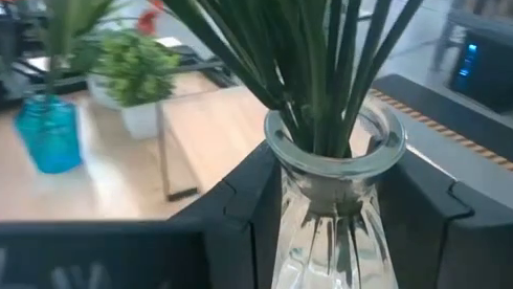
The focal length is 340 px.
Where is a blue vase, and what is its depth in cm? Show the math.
Position in the image: (45, 120)
Edge pixels: (43, 96), (51, 173)
Apparent size = √((51 − 43)² + (173 − 96)²) = 77 px
True size ≈ 10.3 cm
Distance from the camera = focal length × true size ÷ apparent size = 340 × 10.3 ÷ 77 = 45.5 cm
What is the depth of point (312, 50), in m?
0.08
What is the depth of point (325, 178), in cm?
8.2
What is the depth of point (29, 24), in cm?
42.6
